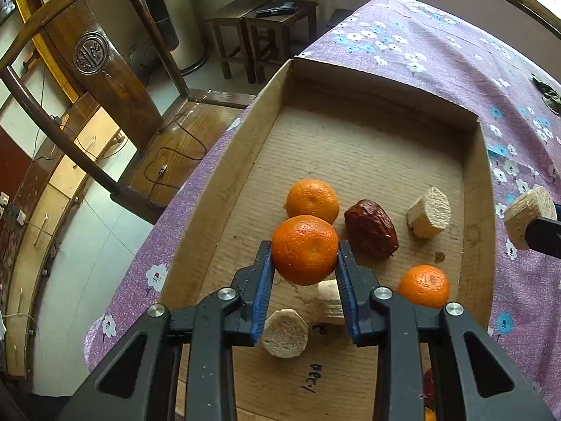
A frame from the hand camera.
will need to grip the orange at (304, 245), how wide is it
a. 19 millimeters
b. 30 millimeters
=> b
